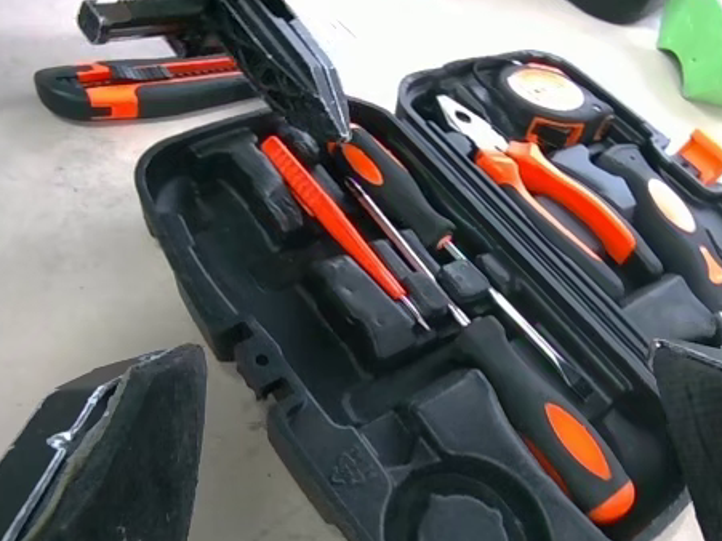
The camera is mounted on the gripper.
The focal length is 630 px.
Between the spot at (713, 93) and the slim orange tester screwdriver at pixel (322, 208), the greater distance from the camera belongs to the spot at (713, 93).
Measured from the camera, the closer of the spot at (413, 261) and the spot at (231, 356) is the spot at (231, 356).
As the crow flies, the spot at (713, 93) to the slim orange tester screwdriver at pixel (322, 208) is 32.2 centimetres.
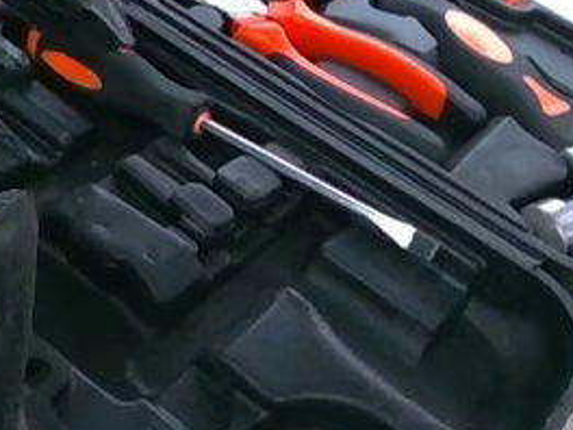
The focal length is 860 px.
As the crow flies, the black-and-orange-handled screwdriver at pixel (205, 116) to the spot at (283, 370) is 10.6 centimetres.
